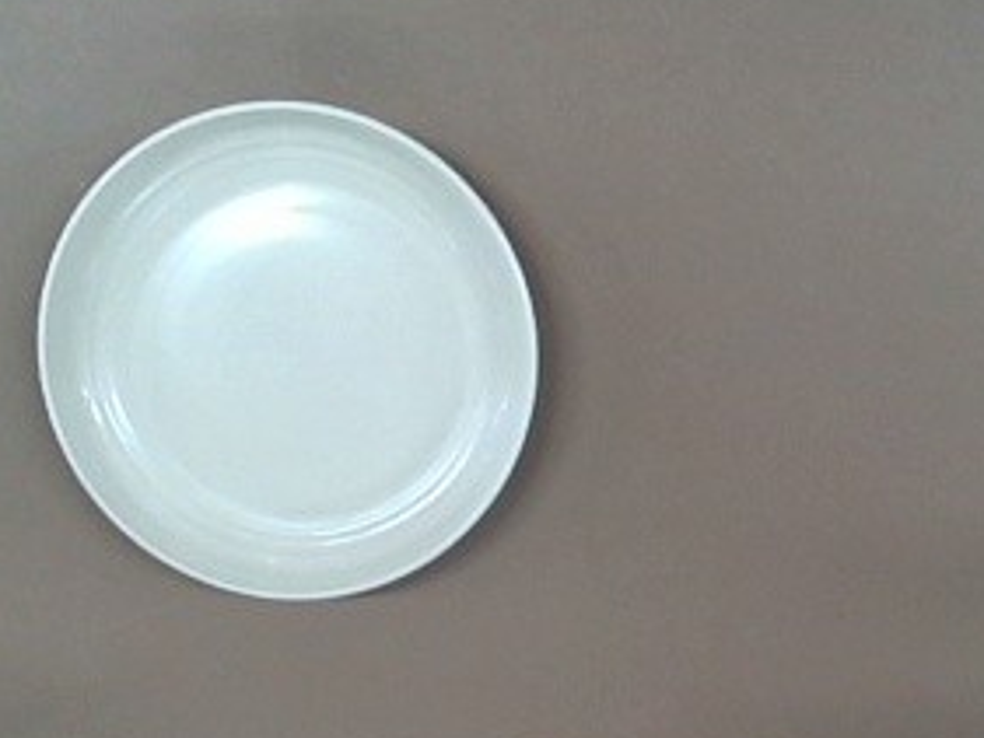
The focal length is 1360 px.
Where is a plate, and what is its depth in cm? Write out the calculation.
Position in the image: (285, 306)
Endpoints: (40, 349), (534, 349)
Size in pixels = 534 - 40 = 494 px
Actual size ≈ 19.7 cm
Distance = focal length × actual size / size in pixels = 1360 × 19.7 / 494 = 54.2 cm
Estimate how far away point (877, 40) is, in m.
0.534
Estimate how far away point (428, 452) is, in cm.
56.5
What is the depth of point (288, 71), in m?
0.540
